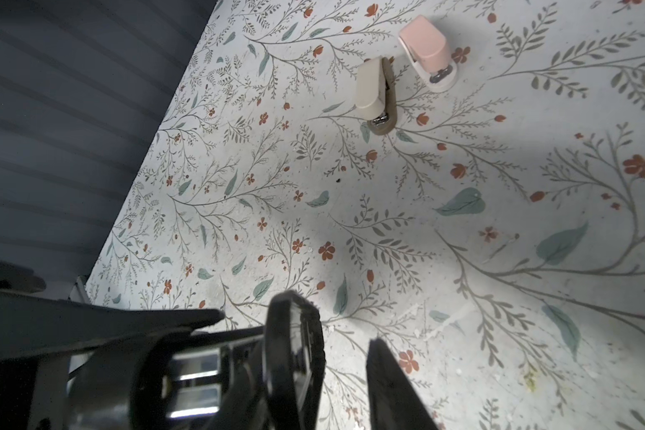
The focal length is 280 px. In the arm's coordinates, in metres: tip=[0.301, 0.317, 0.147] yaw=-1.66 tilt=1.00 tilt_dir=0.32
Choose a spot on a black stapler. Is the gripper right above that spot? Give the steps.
Black stapler: pixel (293, 383)
Spot straight below the gripper: (320, 354)
Gap right in the picture ≈ 0.012 m, ignoring height (the point only appears left of the landing spot because of the viewpoint)
Gap up in the picture ≈ -0.003 m
Picture right, in the arm's axes = (cos(yaw), sin(yaw)) = (cos(-1.66), sin(-1.66)) = (-0.089, -0.996)
Picture up, in the arm's axes = (-sin(yaw), cos(yaw)) = (0.996, -0.089)
Move = gap right · picture right + gap up · picture up = 0.012 · (-0.089, -0.996) + (-0.003) · (0.996, -0.089) = (-0.004, -0.012) m
Target = tip + move = (0.301, 0.317) + (-0.004, -0.012) = (0.297, 0.305) m
Length of the move = √((-0.004)² + (-0.012)²) = 0.013 m
Lined up (within 0.02 m)? 0.013 < 0.02, so yes
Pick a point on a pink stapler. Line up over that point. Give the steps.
Pink stapler: pixel (426, 47)
Spot straight below the gripper: (320, 354)
Gap right in the picture ≈ 0.045 m
Gap up in the picture ≈ 0.195 m
Picture right, in the arm's axes = (cos(yaw), sin(yaw)) = (cos(-1.66), sin(-1.66)) = (-0.089, -0.996)
Picture up, in the arm's axes = (-sin(yaw), cos(yaw)) = (0.996, -0.089)
Move = gap right · picture right + gap up · picture up = 0.045 · (-0.089, -0.996) + 0.195 · (0.996, -0.089) = (0.190, -0.062) m
Target = tip + move = (0.301, 0.317) + (0.190, -0.062) = (0.491, 0.255) m
Length of the move = √(0.190² + (-0.062)²) = 0.200 m
Lined up before moving (within 0.02 m)? 0.200 ≥ 0.02, so no
